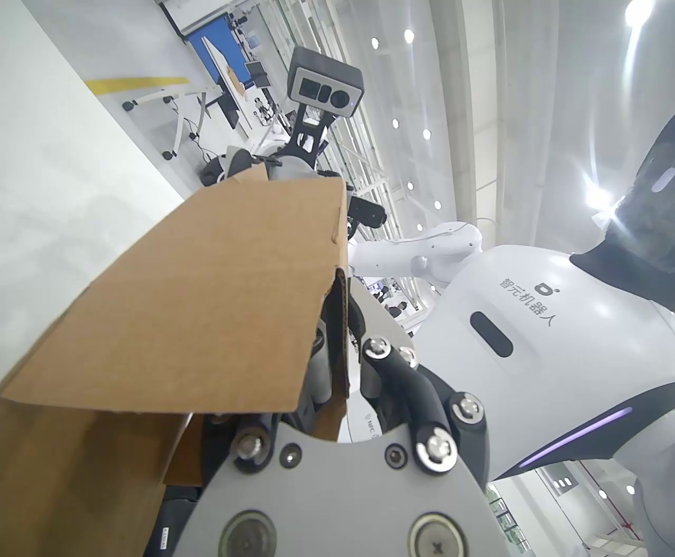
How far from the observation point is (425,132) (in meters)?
5.01

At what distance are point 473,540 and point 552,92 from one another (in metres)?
5.09

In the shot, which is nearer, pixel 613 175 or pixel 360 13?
pixel 613 175

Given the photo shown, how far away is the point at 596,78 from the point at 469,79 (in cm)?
172.9

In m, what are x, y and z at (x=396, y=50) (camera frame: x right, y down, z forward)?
(0.955, -4.202, 4.425)

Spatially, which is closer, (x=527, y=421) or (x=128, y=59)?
(x=527, y=421)

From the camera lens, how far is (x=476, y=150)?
14.488ft

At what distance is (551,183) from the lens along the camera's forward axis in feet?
12.79

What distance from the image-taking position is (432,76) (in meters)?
4.39

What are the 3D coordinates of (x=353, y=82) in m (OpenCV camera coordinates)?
(0.008, -0.176, 0.219)

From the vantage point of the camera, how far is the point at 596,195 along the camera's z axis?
333.2 centimetres

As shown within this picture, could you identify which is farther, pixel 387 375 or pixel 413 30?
pixel 413 30

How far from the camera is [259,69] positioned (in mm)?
3713

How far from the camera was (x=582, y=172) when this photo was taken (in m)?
3.37

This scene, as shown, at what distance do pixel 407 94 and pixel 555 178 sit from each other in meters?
3.11

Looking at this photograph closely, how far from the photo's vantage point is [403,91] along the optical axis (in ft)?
15.93

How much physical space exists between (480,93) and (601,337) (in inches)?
203.69

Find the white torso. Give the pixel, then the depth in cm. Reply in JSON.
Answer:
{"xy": [553, 369], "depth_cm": 25.1}
